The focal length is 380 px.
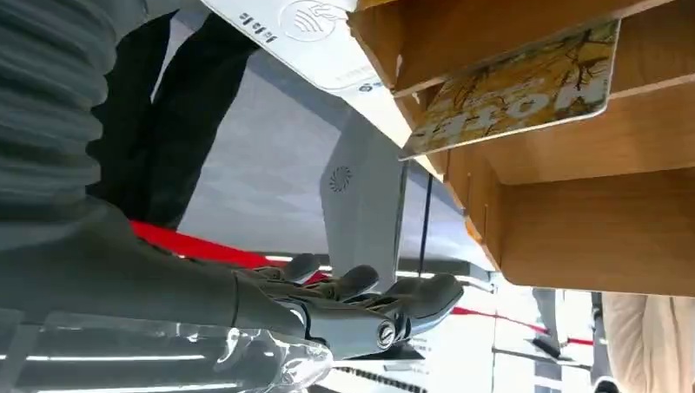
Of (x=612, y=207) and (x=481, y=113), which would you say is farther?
(x=612, y=207)

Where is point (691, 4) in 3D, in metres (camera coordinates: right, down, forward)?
(0.104, -0.058, 0.112)

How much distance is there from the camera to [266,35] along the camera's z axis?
0.213 meters

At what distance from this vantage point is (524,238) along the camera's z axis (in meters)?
0.219

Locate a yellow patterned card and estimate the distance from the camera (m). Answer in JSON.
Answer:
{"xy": [519, 90], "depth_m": 0.102}

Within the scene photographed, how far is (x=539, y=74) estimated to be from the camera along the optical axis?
0.103m

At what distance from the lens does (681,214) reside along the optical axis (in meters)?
0.176

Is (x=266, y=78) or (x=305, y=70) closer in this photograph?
(x=305, y=70)

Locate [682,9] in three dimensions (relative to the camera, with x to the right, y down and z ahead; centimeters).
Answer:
(10.2, -5.7, 11.3)

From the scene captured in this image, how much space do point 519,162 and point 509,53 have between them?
0.356 ft

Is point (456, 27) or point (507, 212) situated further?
point (507, 212)

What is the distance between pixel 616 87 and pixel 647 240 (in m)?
0.104

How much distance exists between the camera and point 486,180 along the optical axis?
0.718ft

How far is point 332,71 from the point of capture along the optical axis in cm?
23.7

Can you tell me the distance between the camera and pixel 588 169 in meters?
0.203

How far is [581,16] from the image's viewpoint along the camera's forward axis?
0.357 ft

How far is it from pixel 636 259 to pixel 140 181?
3.069ft

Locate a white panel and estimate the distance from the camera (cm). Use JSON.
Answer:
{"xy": [303, 25], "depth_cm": 20.2}
